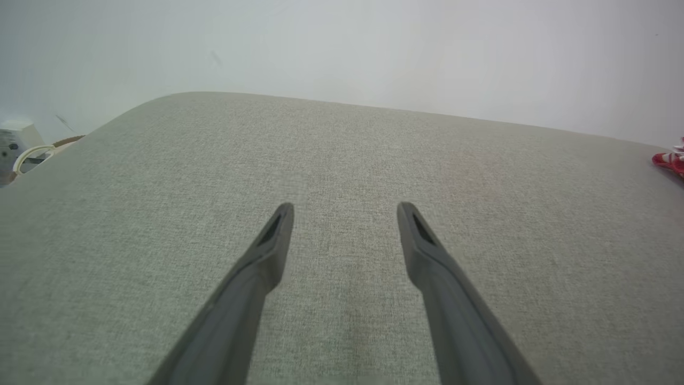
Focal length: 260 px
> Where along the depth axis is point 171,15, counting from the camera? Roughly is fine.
0.48 m
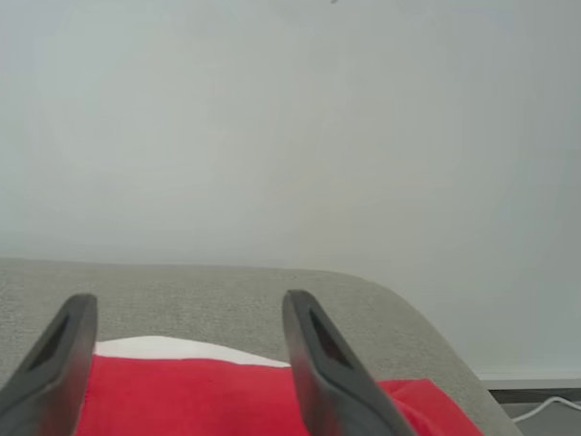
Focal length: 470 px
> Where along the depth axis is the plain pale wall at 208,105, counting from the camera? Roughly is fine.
0.43 m
